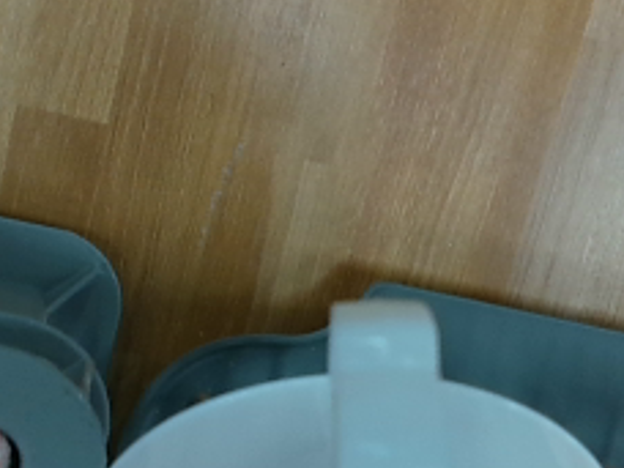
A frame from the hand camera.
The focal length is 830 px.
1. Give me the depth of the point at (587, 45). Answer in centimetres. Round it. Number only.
29
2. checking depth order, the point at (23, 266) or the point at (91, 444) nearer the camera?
point at (91, 444)
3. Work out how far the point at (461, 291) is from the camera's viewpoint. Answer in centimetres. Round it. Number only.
30
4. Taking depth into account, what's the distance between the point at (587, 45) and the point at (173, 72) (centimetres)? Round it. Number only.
14
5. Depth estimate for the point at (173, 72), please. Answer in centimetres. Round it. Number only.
27
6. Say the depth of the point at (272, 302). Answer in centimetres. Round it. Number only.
29
